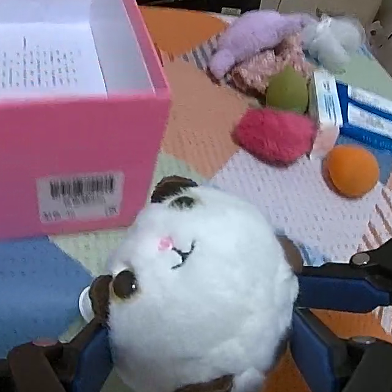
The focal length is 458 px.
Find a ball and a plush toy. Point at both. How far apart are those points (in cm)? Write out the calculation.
Ball: at (351, 169), depth ≈ 35.4 cm
Plush toy: at (196, 308), depth ≈ 12.5 cm
Difference in the image plane ≈ 13.8 cm
Depth difference = 35.4 − 12.5 = 22.9 cm
Distance = √(difference in the image plane² + depth difference²) = √(13.8² + 22.9²) = 26.7 cm
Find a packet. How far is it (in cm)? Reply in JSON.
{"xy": [386, 121], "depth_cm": 42.6}
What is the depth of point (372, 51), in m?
1.281
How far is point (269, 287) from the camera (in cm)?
13.5
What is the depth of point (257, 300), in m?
0.130
